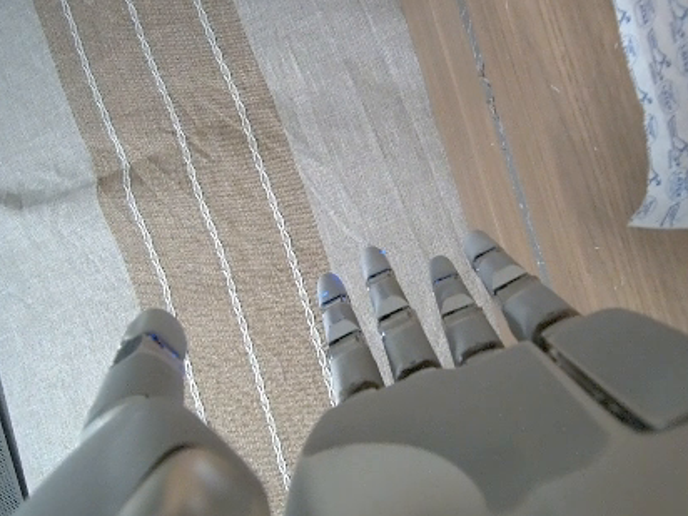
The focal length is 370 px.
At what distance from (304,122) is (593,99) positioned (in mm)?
486

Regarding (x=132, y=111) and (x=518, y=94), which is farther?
(x=132, y=111)

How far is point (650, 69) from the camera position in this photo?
0.127 m

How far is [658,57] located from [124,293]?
0.707m

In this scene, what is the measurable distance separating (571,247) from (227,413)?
0.548m

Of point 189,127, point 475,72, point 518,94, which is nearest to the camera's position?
point 518,94

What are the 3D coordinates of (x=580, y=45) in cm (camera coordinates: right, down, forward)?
(10.8, -8.8, 16.6)

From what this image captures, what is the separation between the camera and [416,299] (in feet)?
1.834

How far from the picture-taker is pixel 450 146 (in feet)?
1.679

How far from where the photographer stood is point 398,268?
0.567m

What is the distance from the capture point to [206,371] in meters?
0.609

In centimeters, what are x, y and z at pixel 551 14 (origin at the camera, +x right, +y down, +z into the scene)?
(10.3, -11.0, 18.2)

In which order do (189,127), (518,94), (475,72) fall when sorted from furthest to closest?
(189,127) → (475,72) → (518,94)

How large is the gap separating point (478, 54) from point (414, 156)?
0.890 ft

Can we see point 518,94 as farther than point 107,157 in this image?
No

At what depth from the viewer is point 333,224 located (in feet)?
1.923

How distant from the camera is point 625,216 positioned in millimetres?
166

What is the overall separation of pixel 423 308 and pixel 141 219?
47.3 centimetres

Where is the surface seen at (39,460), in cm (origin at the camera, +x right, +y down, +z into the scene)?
(-51.1, 31.5, 65.4)

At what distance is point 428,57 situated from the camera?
492 mm

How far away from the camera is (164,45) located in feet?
2.130

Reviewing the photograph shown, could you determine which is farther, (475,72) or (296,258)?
(296,258)

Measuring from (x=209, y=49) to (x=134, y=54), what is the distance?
13.1 cm
